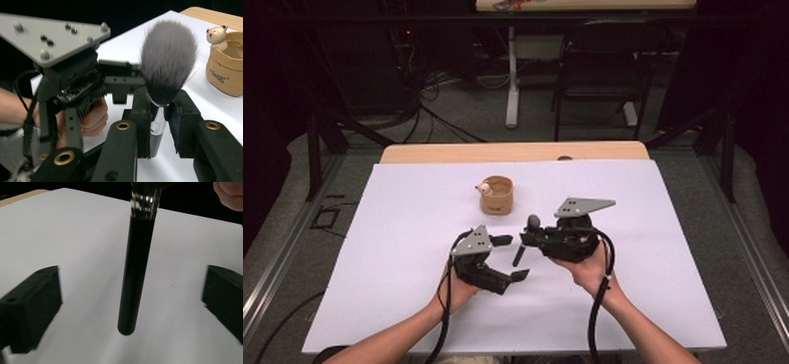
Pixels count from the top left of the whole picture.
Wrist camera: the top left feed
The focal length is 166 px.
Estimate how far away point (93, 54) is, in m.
0.164
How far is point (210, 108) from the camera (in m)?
0.266
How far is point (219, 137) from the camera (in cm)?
6.1
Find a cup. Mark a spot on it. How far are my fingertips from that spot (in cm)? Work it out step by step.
Where the fingertips would meet: at (157, 100), depth ~ 11.2 cm
Cup: at (236, 64), depth ~ 22.5 cm
Forward = object depth - fingertip depth = 22.5 - 11.2 = 11.3 cm
Right of the fingertips ~ 11.7 cm
Down from the fingertips ~ -4.2 cm
Straight-line distance = sqrt(forward**2 + right**2 + down**2) = sqrt(11.3**2 + 11.7**2 + (-4.2)**2) = 16.8 cm
